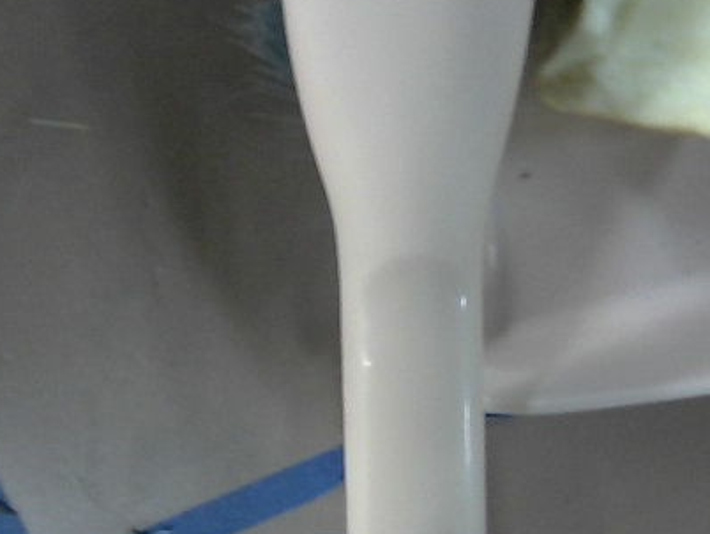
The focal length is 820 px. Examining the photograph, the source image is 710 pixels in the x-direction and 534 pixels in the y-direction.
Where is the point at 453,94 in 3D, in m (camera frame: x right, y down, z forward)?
(0.015, -0.026, 0.124)

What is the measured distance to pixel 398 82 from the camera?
12.3 cm

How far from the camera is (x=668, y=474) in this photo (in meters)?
0.20

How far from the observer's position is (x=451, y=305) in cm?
12.8

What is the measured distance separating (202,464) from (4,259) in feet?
0.20

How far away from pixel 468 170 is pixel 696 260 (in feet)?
0.32

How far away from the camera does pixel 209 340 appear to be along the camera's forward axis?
0.588 feet

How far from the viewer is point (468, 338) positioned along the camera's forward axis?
131 millimetres

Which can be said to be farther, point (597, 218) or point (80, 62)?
point (597, 218)

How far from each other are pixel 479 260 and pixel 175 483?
0.09 meters

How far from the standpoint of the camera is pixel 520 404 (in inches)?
7.63

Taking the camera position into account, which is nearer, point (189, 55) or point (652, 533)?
point (189, 55)

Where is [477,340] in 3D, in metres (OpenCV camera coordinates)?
(0.020, 0.012, 0.132)

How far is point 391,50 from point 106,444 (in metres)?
0.11

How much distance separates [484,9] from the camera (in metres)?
0.12

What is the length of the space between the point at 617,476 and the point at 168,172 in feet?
0.42

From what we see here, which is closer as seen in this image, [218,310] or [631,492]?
[218,310]

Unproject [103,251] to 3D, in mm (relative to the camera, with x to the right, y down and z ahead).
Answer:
(-53, -3, 173)

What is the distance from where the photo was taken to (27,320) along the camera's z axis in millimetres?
172

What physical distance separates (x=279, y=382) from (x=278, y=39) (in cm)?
7.4

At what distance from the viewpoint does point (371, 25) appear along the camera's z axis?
12.2cm
